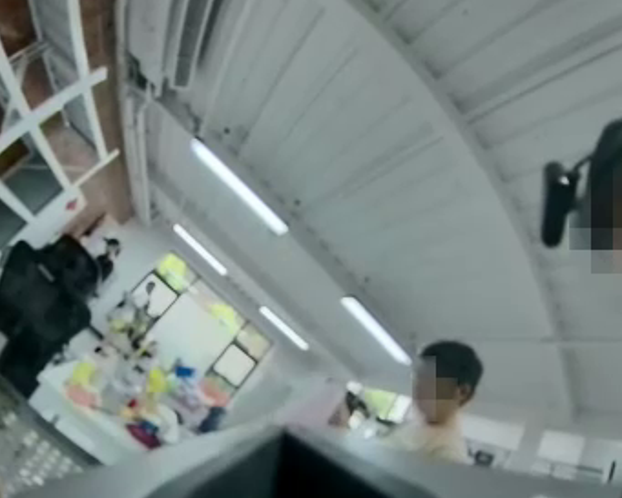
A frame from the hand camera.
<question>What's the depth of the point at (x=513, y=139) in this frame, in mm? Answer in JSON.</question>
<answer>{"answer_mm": 1247}</answer>
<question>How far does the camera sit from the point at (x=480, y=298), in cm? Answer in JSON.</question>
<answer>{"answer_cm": 192.8}</answer>
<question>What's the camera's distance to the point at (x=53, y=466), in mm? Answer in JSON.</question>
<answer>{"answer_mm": 400}</answer>
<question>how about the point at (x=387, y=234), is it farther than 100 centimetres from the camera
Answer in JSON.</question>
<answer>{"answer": true}</answer>
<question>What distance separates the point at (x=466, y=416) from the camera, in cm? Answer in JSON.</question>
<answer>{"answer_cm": 265.0}</answer>
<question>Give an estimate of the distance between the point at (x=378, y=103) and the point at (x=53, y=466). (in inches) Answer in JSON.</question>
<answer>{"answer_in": 82.6}</answer>
